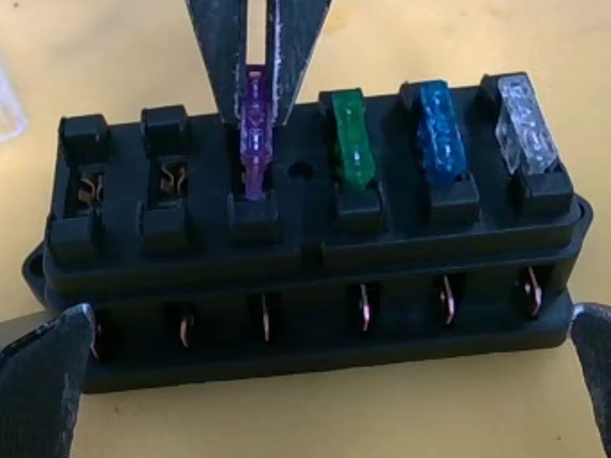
The camera is separated from the spot at (463, 283) by 5.2 inches.
The spot at (509, 322) lies at a distance from the spot at (463, 283) of about 0.5 inches.
The image puts the spot at (350, 131) at a depth of 5.2 inches.
The segment joining the spot at (33, 290) and the spot at (457, 192) has a length of 3.2 inches.
Comparing the spot at (219, 70) with the spot at (509, 322), the nearer to the camera is the spot at (219, 70).
In camera coordinates, the spot at (457, 192) has a depth of 4.9 inches.
The estimated depth of the spot at (430, 432) from the camera is 5.1 inches.
